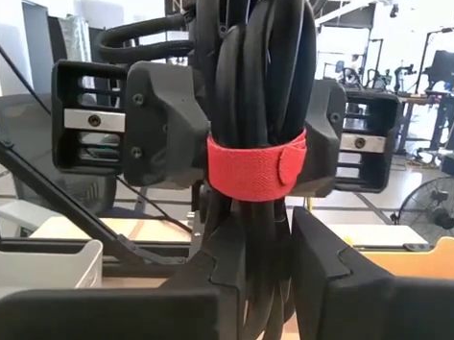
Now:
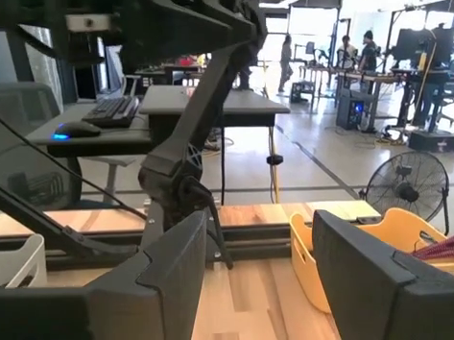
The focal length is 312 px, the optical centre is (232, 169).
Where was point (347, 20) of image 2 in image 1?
[379, 40]
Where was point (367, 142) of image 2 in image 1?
[396, 164]
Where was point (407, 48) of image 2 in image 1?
[443, 70]
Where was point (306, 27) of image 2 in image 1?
[336, 46]
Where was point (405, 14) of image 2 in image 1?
[441, 36]
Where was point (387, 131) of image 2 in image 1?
[418, 153]
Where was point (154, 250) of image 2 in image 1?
on the gripper
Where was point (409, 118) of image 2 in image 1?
[442, 141]
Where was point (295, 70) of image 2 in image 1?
hidden
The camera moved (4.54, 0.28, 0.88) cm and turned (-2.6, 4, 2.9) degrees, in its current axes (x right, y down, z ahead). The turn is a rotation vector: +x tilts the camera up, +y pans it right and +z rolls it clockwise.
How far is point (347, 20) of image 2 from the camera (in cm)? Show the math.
Same point in image 1: (379, 40)
Lens distortion: small
Without the rotation = (379, 40) rotated by (2.6, -4, -2.9) degrees = (349, 20)
Parallax in x = 349 - 347 = 2 px, too small to triangulate
Depth ~ 450.7 cm
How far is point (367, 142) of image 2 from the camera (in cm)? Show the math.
Same point in image 1: (396, 164)
Lens distortion: small
Without the rotation = (396, 164) rotated by (2.6, -4, -2.9) degrees = (369, 143)
Parallax in x = 369 - 367 = 2 px, too small to triangulate
Depth ~ 416.1 cm
